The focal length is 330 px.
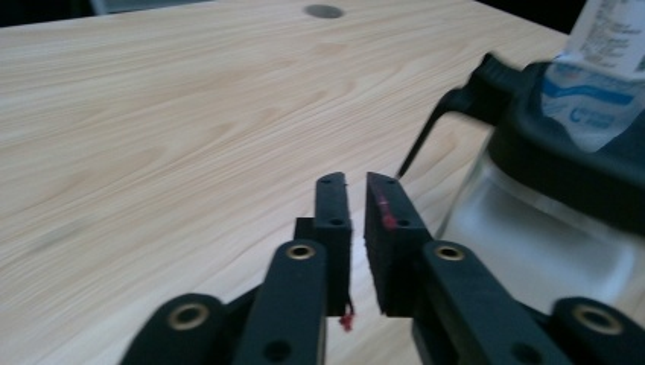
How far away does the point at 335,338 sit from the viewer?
0.450ft

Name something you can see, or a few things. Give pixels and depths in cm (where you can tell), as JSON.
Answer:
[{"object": "white pouch", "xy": [607, 46], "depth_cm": 23.7}, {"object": "clear container", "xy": [548, 221]}]

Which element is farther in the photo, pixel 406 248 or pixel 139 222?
pixel 139 222

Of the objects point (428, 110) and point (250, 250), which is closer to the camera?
point (250, 250)

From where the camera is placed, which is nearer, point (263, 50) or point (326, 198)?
point (326, 198)

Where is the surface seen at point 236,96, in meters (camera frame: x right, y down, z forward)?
(-0.066, -0.067, 0.256)

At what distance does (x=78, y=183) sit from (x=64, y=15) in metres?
1.576

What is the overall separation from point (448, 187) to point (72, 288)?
203 mm

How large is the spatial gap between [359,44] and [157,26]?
207mm

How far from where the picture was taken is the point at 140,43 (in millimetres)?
303

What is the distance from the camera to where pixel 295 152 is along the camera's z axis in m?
0.217

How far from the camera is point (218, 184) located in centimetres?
19.1

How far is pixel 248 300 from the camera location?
0.214 ft

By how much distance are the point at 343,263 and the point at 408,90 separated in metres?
0.243

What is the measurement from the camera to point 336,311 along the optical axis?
78mm

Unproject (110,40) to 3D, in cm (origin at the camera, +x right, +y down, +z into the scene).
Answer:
(-19.5, -13.1, 30.2)

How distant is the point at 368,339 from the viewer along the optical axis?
0.138 meters

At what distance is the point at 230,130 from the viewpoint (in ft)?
0.743
